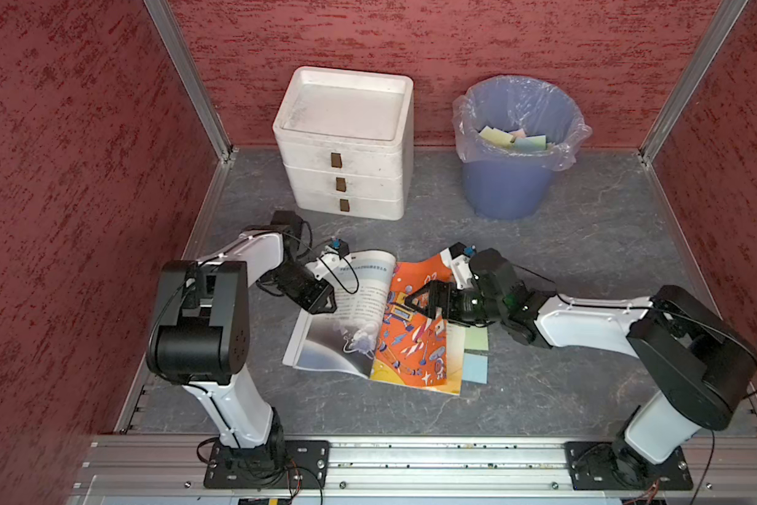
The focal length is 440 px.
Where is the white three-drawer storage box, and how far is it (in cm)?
(348, 148), 90.8 cm
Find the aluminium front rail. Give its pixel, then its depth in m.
(374, 468), 0.766 m
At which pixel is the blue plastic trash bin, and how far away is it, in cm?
(512, 154), 84.5 cm
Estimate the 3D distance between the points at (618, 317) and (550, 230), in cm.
54.7
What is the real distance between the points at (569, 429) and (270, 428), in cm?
51.5
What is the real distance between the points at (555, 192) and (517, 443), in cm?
59.8
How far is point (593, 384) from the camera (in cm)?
84.7
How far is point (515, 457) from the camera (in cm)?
76.7
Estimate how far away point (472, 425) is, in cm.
79.8
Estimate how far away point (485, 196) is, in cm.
97.8
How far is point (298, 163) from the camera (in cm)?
97.0
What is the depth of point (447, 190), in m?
1.159
